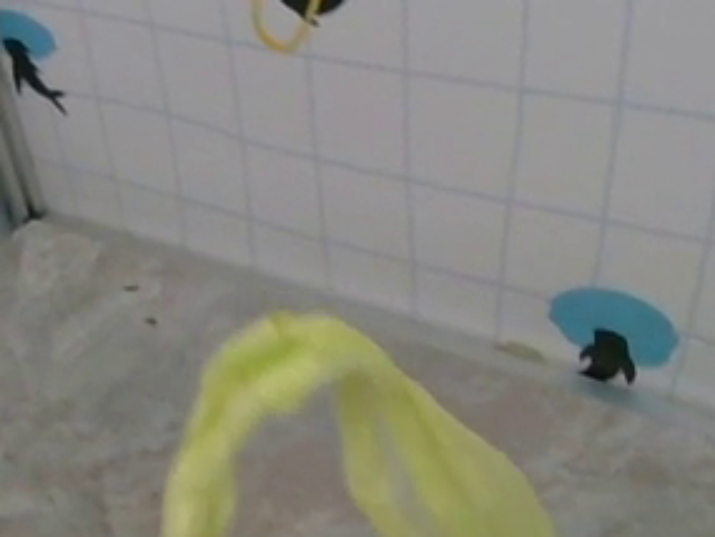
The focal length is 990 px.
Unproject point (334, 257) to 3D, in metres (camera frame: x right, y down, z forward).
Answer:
(-0.018, -0.008, 0.783)

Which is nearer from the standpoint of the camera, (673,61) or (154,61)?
(673,61)

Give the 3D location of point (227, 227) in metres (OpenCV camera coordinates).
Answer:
(-0.110, -0.034, 0.832)

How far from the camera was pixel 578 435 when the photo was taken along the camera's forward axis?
0.632 m

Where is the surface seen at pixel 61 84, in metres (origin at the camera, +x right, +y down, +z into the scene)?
(-0.253, -0.157, 0.847)

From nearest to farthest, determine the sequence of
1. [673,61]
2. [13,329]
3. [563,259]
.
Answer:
[673,61] → [563,259] → [13,329]

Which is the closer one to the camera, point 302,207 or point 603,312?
point 603,312

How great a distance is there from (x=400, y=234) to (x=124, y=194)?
283mm

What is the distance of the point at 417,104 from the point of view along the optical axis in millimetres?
667

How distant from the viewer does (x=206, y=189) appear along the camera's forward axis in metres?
0.821

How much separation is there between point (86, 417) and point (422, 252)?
269 millimetres

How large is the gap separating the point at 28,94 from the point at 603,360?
545 mm

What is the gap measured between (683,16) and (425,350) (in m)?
0.291

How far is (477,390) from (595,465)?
10.1 centimetres

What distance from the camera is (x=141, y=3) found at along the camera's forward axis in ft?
2.453

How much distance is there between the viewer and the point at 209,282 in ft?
2.636

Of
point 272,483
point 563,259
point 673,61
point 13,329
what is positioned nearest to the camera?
point 673,61

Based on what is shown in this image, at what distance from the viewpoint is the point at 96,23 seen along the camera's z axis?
0.785 m

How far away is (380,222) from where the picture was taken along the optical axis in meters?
0.739

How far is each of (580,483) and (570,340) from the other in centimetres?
13.3

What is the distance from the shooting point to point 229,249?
84.4 cm

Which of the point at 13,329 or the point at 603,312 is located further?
the point at 13,329

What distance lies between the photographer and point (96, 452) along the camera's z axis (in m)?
0.648
